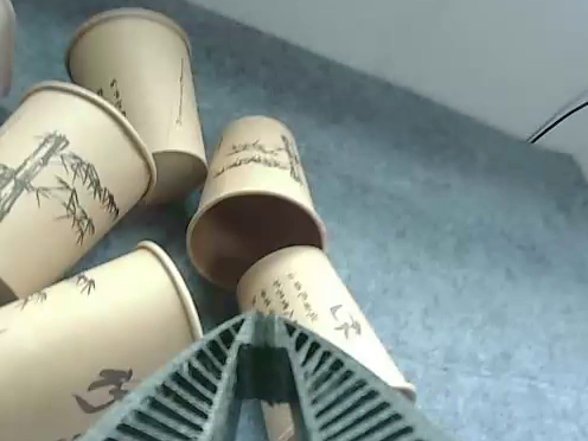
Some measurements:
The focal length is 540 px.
The spot at (447,126) has a depth from the camera of 57.8 cm.
The range from the camera to the spot at (206,408) is 9.6 cm.
The camera depth at the spot at (571,321) is 47.1 cm.
From the lens, the spot at (272,74) is about 48.7 cm away.
In this photo, of the spot at (497,326) and the spot at (75,355), the one closer to the camera is the spot at (75,355).
The spot at (180,403) and the spot at (206,408) sit about 0.5 cm from each other.
